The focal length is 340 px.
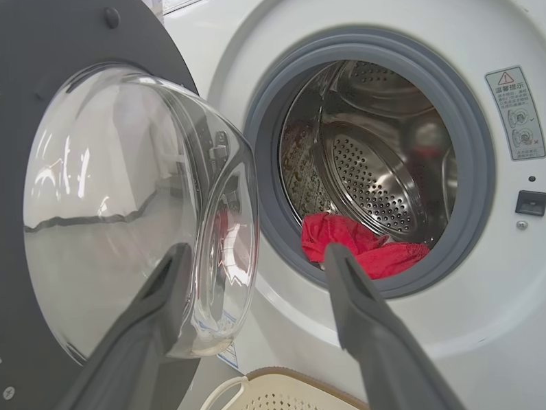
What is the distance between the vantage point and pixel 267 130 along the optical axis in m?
0.52

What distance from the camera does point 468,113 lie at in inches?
12.78

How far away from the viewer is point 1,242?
0.17m

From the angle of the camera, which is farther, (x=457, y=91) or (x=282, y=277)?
(x=282, y=277)

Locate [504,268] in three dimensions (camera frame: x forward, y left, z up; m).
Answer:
(0.343, -0.227, -0.063)

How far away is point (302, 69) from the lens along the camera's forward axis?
42.1 centimetres

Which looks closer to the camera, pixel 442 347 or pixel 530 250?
pixel 530 250

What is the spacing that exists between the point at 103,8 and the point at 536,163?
0.37 m

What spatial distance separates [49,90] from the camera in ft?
0.66

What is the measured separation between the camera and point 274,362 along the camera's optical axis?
23.40 inches

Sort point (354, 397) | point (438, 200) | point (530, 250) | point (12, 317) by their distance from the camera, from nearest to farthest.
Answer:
1. point (12, 317)
2. point (530, 250)
3. point (354, 397)
4. point (438, 200)

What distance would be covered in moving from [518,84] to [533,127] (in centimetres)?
3.8

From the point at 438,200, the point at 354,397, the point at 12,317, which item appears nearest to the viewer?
the point at 12,317

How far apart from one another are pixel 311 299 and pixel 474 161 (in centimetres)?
29.5

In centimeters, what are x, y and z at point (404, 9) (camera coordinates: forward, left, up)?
(33.5, -12.2, 18.3)

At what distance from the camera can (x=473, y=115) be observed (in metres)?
0.32

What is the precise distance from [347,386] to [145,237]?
412 millimetres

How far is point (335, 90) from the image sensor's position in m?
0.79

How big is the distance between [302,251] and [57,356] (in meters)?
0.38

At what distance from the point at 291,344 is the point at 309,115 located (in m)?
0.49

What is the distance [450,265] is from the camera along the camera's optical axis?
37.1 cm

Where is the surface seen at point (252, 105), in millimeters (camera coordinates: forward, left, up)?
(483, 31, 140)

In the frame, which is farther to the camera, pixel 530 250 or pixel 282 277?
pixel 282 277
